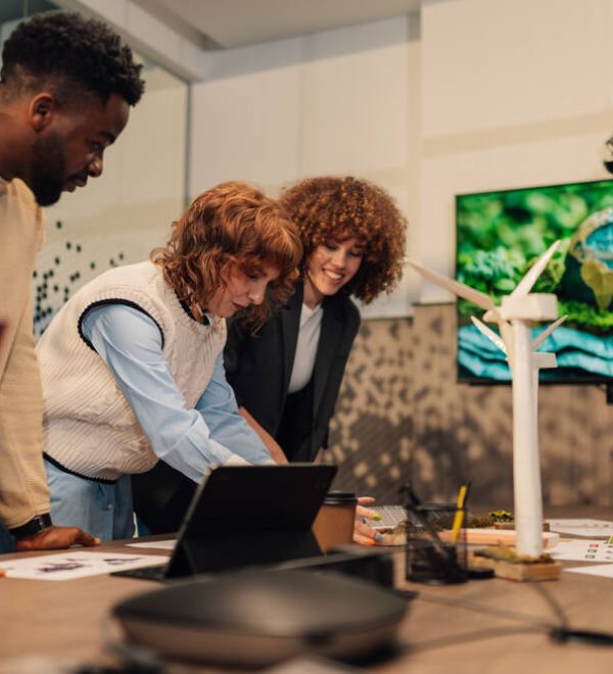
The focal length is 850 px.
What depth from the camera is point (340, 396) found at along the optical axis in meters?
4.70

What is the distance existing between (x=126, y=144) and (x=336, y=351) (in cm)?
303

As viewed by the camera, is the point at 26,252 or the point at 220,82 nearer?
the point at 26,252

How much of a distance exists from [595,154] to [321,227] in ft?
8.51

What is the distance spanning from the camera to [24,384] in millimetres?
1379

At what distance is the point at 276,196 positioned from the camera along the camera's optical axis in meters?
5.17

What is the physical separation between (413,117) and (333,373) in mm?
2887

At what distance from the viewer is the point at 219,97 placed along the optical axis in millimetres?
5477

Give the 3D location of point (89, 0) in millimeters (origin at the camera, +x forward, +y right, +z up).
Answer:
(4613, -1178, 1826)

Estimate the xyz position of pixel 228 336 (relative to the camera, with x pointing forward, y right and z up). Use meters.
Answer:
(2.17, -0.20, 0.00)

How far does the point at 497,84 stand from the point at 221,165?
5.88 feet

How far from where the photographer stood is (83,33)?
1.33m

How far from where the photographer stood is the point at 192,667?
528mm

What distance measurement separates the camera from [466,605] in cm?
78

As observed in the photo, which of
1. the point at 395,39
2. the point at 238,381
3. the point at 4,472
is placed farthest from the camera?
the point at 395,39

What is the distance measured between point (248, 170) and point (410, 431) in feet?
6.33

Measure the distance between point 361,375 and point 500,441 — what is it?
84 cm

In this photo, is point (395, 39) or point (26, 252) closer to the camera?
point (26, 252)

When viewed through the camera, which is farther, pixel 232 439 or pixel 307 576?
pixel 232 439

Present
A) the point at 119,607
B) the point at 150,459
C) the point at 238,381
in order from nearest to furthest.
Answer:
the point at 119,607 → the point at 150,459 → the point at 238,381

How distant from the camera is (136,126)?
16.4 feet

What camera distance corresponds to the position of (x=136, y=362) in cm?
140

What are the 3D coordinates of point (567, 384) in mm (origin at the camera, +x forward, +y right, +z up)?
(4145, 1272, -232)
